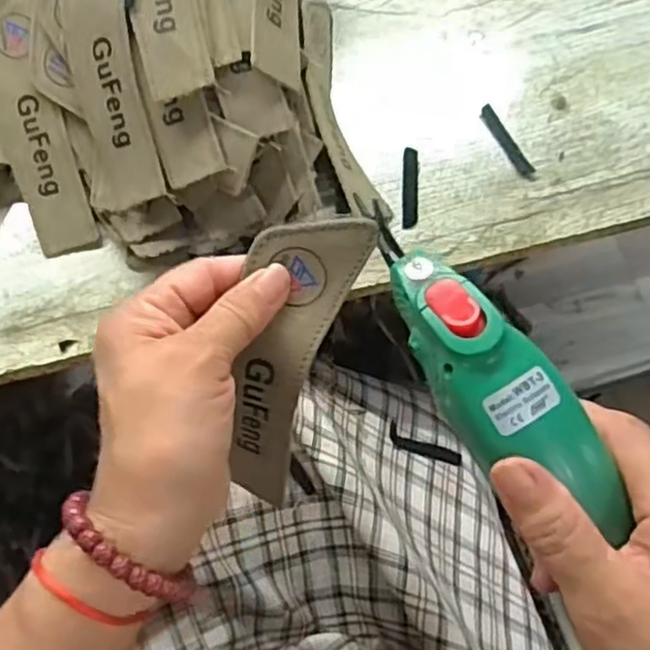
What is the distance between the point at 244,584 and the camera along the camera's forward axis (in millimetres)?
380

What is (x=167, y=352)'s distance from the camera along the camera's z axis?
248mm

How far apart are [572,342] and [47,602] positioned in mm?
880

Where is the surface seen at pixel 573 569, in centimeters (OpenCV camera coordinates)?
(8.2, 8.1, 23.6)

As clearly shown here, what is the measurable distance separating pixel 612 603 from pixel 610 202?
0.948ft

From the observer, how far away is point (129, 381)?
0.802ft

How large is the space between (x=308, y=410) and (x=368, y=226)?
167mm

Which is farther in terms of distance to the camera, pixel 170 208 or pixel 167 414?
pixel 170 208

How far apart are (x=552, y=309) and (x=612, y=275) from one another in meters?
0.109

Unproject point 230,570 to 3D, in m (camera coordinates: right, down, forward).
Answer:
(-0.052, 0.132, 0.374)

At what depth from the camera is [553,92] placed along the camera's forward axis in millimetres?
479

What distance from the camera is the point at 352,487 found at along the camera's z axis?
393mm

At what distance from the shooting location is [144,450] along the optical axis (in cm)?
23.9

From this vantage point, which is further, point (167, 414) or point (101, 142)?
point (101, 142)

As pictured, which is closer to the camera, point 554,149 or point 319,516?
point 319,516

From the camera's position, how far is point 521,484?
0.791 feet

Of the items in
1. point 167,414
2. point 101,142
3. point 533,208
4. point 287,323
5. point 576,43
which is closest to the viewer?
point 167,414

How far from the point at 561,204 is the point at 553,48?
0.124m

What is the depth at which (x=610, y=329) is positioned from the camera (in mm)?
1013

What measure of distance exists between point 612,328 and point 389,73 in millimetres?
666

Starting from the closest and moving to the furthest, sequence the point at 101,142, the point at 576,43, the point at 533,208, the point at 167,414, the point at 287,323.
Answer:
1. the point at 167,414
2. the point at 287,323
3. the point at 101,142
4. the point at 533,208
5. the point at 576,43

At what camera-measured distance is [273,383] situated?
29.4 cm

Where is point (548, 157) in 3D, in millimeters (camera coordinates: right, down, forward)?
(142, -107, 461)
